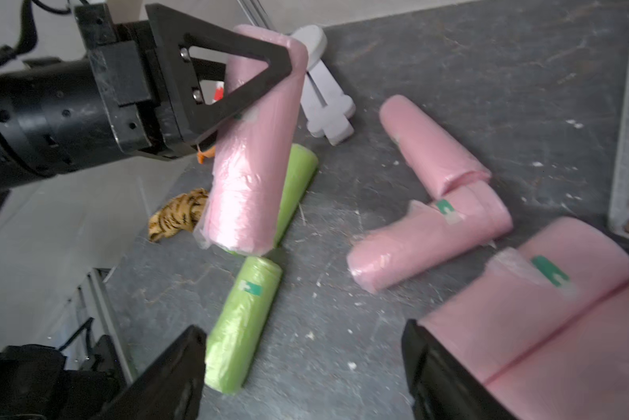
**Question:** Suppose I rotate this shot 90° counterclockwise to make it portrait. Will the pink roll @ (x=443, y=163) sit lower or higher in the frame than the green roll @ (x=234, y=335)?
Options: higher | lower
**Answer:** higher

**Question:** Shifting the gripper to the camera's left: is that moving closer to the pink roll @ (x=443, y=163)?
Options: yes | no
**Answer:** no

